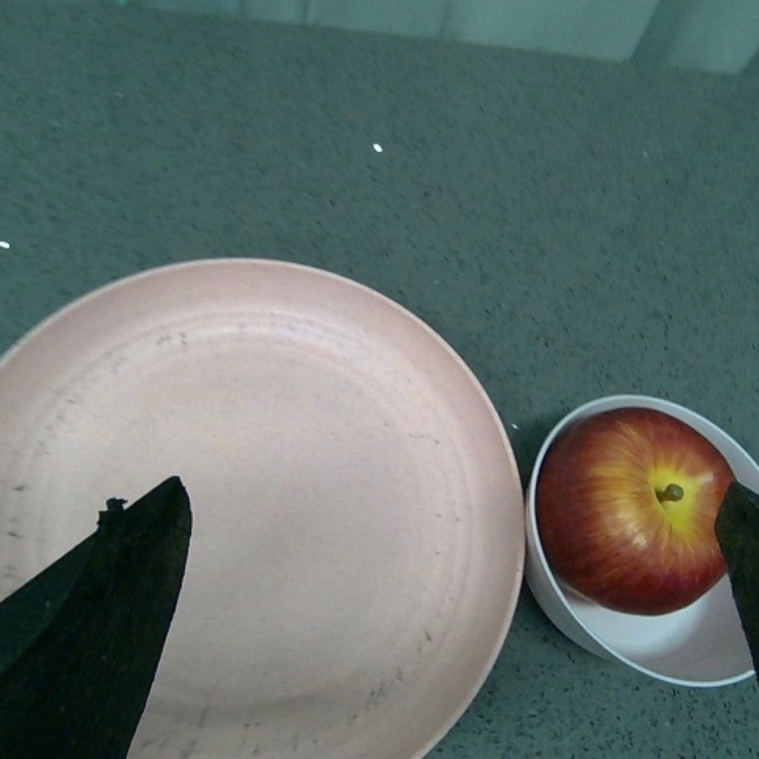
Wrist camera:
[request] Need to know: does aligning with the apple require a leftward move of the jaws? (Y/N)
[reply] N
[request] Would the tool's pointing direction hit within 50 millimetres of the plate at (336, 443)? (Y/N)
[reply] N
[request] The bowl at (628, 639): nearer than 96 millimetres to the end effector's fingertips? (Y/N)
[reply] N
[request] Camera-to-apple range?
[reply] 231 millimetres
